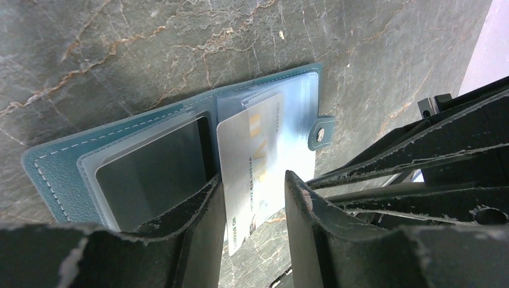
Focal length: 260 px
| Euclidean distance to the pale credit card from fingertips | 0.03 m. |
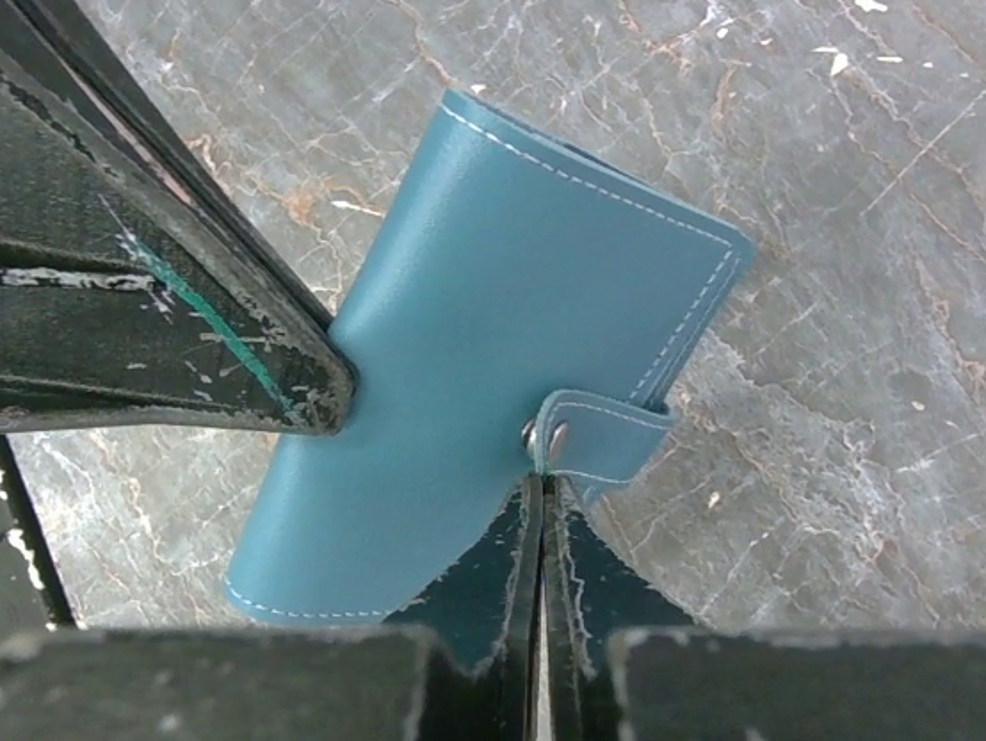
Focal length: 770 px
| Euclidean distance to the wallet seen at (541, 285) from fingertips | 0.04 m. |
